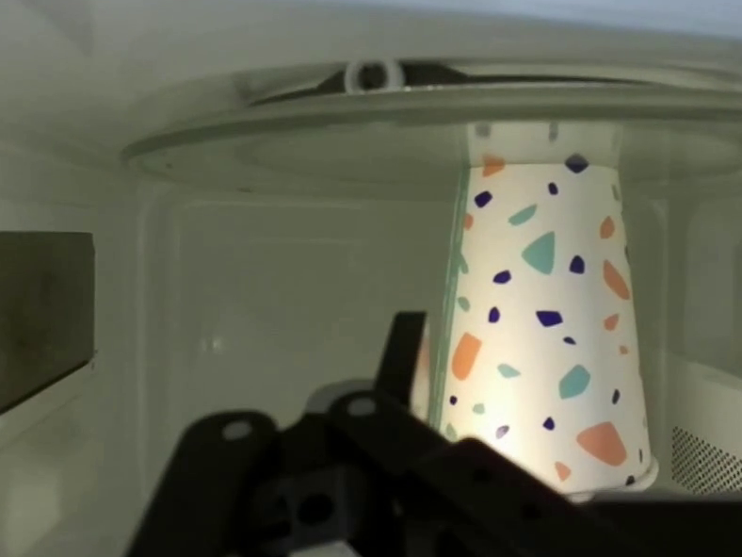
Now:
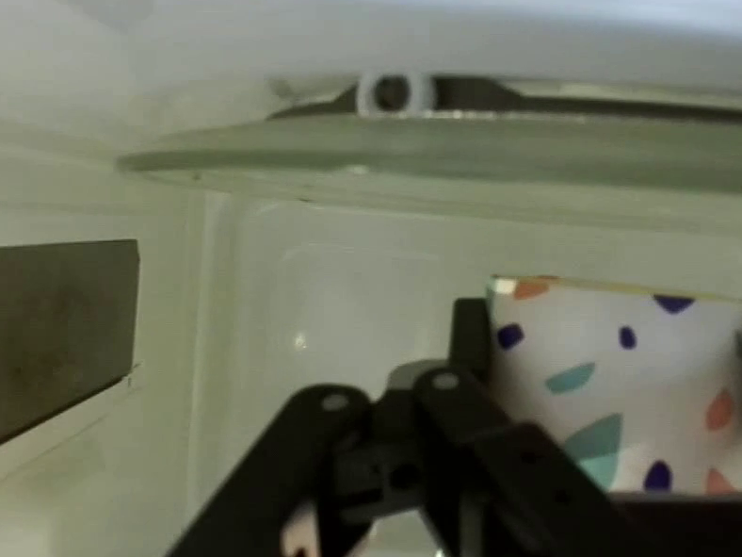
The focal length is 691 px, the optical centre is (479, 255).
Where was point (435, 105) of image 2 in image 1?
[406, 83]
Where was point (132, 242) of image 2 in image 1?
[89, 235]
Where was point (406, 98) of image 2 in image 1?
[384, 79]
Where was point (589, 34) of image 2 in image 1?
[535, 31]
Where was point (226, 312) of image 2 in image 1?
[162, 305]
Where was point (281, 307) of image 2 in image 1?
[214, 298]
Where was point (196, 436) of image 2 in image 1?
[143, 423]
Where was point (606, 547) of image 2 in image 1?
on the gripper
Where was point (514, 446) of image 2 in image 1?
on the gripper
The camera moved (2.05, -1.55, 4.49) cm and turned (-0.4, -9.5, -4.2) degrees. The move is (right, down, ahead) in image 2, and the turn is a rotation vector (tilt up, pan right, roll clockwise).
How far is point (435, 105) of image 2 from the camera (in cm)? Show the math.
In image 1: (406, 83)
Lens distortion: small
With the camera's turn undone = (406, 83) rotated by (0.4, 9.5, 4.2) degrees = (534, 78)
Disparity in x = 534 - 435 = 99 px
Pixels from centre = 534 - 479 = 55 px
Depth = (focal length × move right - pixels from centre × move ahead) / disparity = (691 × 2.05 - 55 × 4.49) / 99 = (1416.55 - 246.95) / 99 = 1169.6 / 99 = 11.8 cm
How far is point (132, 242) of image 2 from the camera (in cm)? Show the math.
In image 1: (89, 235)
Lens distortion: small
With the camera's turn undone = (89, 235) rotated by (0.4, 9.5, 4.2) degrees = (231, 209)
Disparity in x = 231 - 132 = 99 px
Pixels from centre = 231 - 479 = -248 px
Depth = (focal length × move right - pixels from centre × move ahead) / disparity = (691 × 2.05 - (-248) × 4.49) / 99 = (1416.55 - (-1113.52)) / 99 = 2530.07 / 99 = 25.6 cm
